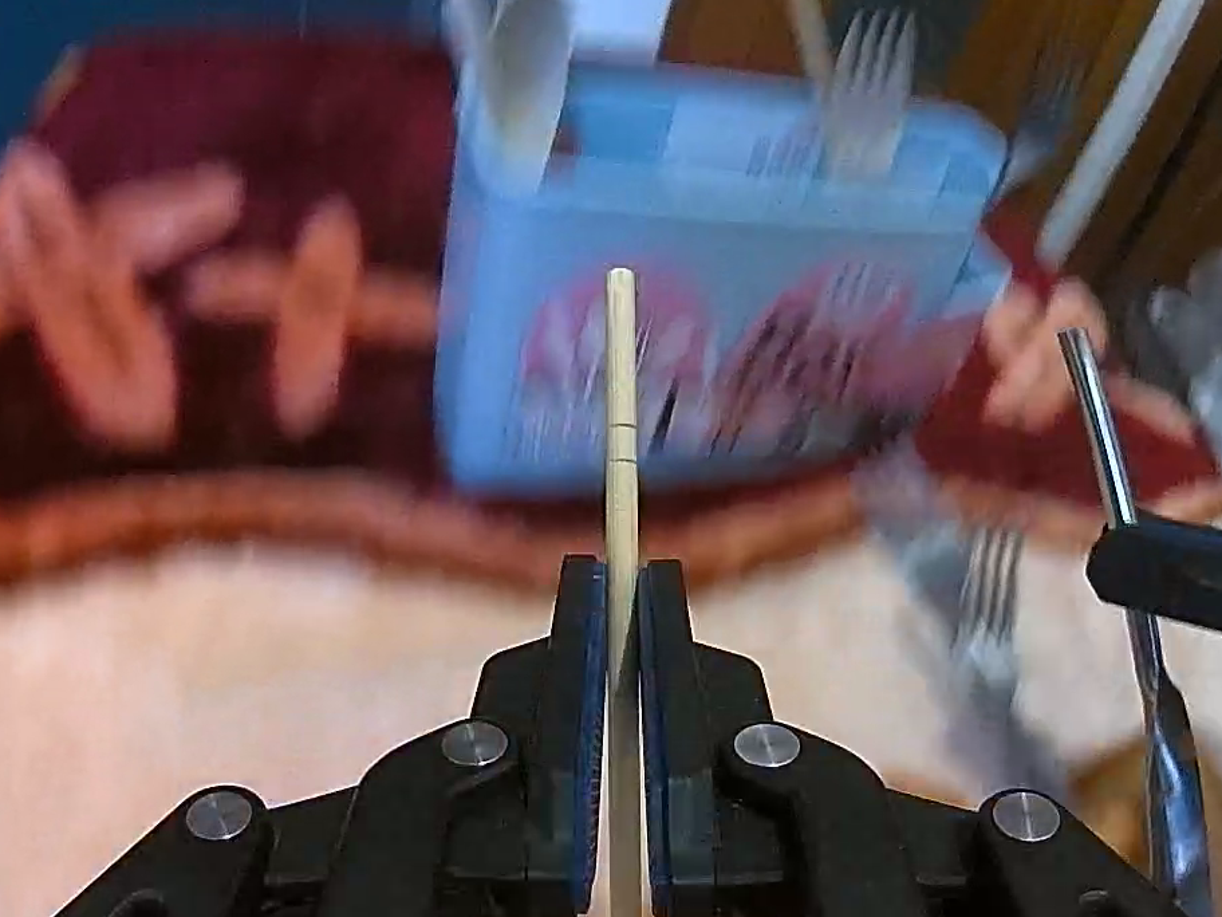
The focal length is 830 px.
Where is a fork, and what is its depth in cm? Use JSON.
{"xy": [874, 74], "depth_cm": 25.1}
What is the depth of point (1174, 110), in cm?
113.6
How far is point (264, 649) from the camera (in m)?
0.190
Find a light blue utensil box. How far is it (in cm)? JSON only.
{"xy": [807, 310], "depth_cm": 23.7}
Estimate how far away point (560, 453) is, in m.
0.253
